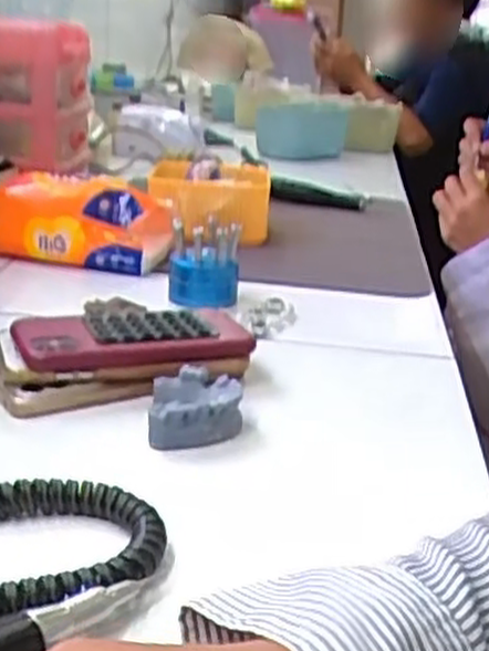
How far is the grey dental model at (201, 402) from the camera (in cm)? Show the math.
Edges: (148, 413), (241, 413)
Actual span ≈ 5.6 cm
Apparent span = 241 - 148 = 93 px
Focal length ≈ 880 px
Distance = focal length × actual span / apparent span = 880 × 5.6 / 93 = 53.0 cm
